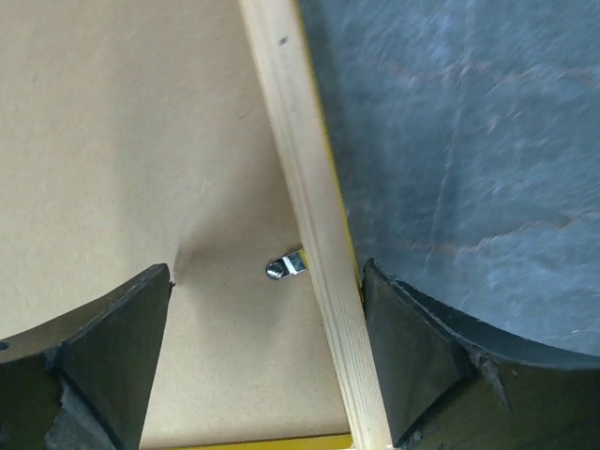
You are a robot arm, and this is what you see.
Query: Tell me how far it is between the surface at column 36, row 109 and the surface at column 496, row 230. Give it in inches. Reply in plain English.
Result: A straight line from the surface at column 36, row 109 to the surface at column 496, row 230 would be 7 in long.
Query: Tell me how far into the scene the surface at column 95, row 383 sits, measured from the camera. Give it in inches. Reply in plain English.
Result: The estimated depth of the surface at column 95, row 383 from the camera is 3 in.
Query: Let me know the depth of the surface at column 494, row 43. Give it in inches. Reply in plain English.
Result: Along the camera's viewing axis, the surface at column 494, row 43 is 5 in out.
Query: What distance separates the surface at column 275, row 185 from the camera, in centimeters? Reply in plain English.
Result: The distance between the lens and the surface at column 275, row 185 is 15 cm.
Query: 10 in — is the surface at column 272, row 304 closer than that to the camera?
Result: yes
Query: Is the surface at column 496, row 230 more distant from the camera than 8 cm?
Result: yes
